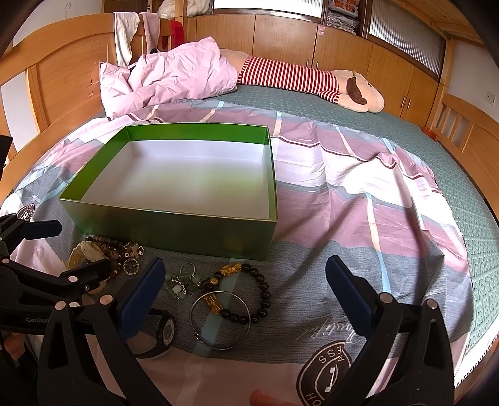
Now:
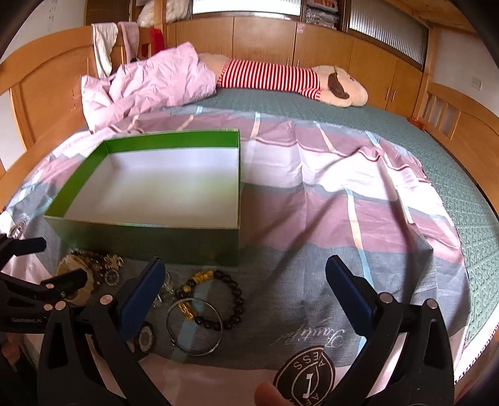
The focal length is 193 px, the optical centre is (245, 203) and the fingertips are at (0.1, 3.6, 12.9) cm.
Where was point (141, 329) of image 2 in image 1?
[166, 322]
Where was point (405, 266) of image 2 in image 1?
[417, 270]
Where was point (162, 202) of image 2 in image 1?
[186, 191]
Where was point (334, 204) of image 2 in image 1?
[355, 205]
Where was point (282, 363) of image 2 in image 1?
[308, 357]
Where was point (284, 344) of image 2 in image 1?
[310, 338]
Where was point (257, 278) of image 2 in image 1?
[283, 272]
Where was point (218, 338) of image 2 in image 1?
[243, 331]
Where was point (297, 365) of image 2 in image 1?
[321, 358]
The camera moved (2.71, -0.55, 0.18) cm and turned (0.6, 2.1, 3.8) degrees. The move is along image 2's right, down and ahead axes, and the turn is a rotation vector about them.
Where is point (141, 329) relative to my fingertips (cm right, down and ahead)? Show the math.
Match in image 1: (166, 322)
Lens distortion: too large to triangulate
Depth by eye ≈ 14.5 cm
Right of the camera ≈ -10.7 cm
Down from the camera ≈ 12.8 cm
From the fingertips = (right, down, depth) - fingertips = (-10.7, 12.8, 14.5) - (0.1, 3.6, 12.9) = (-10.8, 9.2, 1.6) cm
Would the fingertips close on that exact spot? no
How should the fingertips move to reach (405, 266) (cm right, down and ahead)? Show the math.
Match in image 1: (417, 270)
Lens distortion: too large to triangulate
Depth by eye ≈ 19.9 cm
Right of the camera ≈ 23.6 cm
Down from the camera ≈ 9.3 cm
From the fingertips = (right, down, depth) - fingertips = (23.6, 9.3, 19.9) - (0.1, 3.6, 12.9) = (23.5, 5.7, 7.0) cm
Would the fingertips close on that exact spot? no
